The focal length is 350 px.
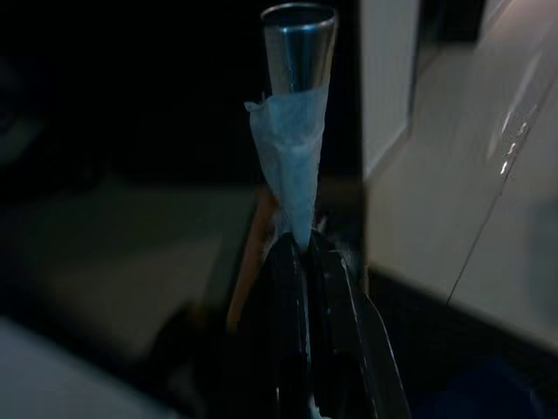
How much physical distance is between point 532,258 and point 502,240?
0.247 feet

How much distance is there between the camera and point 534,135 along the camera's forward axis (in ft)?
3.68

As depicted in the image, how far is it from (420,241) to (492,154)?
16.98 inches

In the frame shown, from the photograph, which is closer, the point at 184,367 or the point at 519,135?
the point at 184,367

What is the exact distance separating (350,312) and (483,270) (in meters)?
0.92

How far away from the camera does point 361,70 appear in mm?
726

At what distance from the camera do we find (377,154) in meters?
0.93

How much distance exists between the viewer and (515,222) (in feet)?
3.00

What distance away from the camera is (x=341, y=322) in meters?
0.07

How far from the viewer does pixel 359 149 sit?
0.85 metres

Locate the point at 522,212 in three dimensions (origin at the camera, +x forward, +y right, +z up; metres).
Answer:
(0.930, 0.659, -0.004)

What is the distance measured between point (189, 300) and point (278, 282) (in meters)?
0.87

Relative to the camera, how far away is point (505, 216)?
93.0cm

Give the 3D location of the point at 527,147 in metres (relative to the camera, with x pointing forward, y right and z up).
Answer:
(1.090, 0.790, 0.203)

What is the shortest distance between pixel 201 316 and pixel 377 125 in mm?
647

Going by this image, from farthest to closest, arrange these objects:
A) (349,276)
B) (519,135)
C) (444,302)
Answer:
(519,135)
(444,302)
(349,276)

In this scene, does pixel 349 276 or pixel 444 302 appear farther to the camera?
pixel 444 302

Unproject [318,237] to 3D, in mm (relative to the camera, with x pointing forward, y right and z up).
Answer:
(94, 11, -7)

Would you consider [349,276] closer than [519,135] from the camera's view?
Yes

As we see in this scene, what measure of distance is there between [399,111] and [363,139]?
195mm

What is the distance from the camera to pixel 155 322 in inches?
34.40

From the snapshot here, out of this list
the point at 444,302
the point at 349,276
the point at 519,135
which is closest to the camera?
the point at 349,276

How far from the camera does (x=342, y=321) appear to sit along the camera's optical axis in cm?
6.9
